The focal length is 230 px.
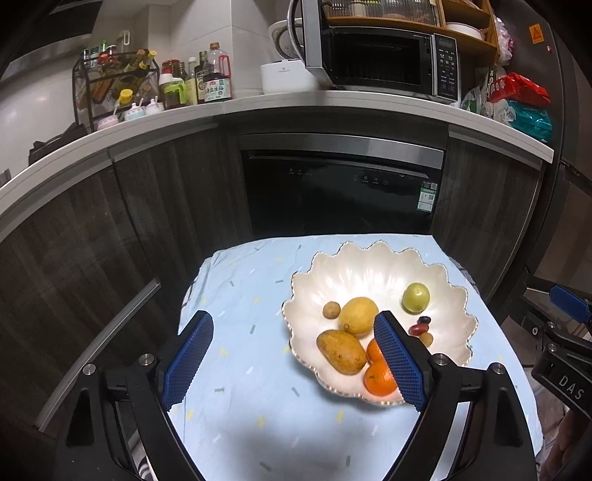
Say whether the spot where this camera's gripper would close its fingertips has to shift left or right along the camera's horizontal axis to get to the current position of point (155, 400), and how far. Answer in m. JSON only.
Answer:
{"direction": "left", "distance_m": 0.042}

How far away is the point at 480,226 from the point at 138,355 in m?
1.005

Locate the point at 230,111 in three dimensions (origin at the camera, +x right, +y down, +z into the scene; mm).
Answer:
(-182, -411, 555)

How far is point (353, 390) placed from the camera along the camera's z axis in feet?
0.748

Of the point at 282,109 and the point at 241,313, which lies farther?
the point at 282,109

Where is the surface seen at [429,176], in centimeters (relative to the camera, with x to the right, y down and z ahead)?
(34.4, -19.0, 47.8)

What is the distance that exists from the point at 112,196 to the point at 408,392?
1.744 ft

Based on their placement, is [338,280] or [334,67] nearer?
[338,280]

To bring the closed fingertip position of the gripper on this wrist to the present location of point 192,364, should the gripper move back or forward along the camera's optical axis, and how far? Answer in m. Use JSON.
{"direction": "back", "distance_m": 0.049}

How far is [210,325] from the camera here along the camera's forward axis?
0.106 meters

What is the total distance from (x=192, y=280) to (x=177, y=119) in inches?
18.21

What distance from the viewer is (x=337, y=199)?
0.631m

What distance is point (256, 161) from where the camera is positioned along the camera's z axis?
658 mm

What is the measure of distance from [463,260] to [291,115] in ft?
2.150

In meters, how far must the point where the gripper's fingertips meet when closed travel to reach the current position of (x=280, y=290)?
0.274

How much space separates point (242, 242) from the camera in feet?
2.811

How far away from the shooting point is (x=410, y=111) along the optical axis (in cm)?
38.5

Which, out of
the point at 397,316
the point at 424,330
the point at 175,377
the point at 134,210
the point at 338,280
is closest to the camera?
the point at 175,377

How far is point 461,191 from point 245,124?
2.082 ft

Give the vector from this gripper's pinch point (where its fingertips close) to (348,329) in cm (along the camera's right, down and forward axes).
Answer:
(7.5, 7.0, 15.5)

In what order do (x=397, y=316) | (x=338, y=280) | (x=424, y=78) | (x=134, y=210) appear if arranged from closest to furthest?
(x=397, y=316) → (x=338, y=280) → (x=134, y=210) → (x=424, y=78)

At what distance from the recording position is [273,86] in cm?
69.9

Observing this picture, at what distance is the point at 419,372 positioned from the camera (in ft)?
0.209

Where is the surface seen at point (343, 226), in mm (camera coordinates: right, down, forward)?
(155, -75, 675)

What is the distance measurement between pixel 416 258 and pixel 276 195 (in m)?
0.478

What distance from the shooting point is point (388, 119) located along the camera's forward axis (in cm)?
44.2
